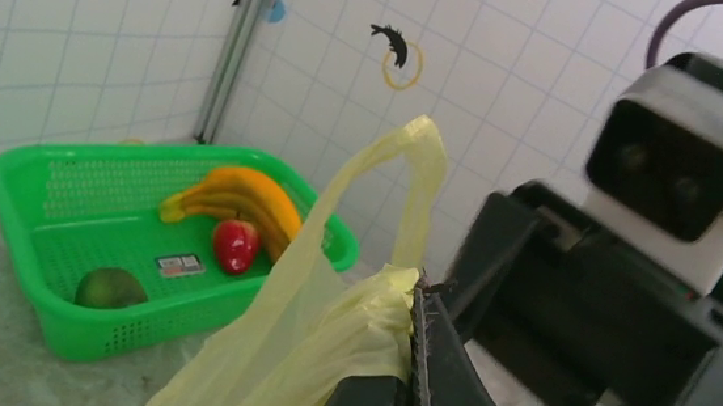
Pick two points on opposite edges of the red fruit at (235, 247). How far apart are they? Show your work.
Actual span ≈ 5.7 cm
Opposite edges: (214, 247), (259, 247)
Span in pixels = 259 − 214 = 45 px
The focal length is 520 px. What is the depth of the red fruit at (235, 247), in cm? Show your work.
Distance = focal length × actual span ÷ span in pixels = 520 × 5.7 ÷ 45 = 65.9 cm
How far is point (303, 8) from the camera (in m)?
0.876
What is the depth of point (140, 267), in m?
0.599
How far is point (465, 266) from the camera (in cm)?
16.4
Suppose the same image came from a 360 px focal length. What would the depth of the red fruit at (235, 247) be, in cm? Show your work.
Distance = focal length × actual span ÷ span in pixels = 360 × 5.7 ÷ 45 = 45.6 cm
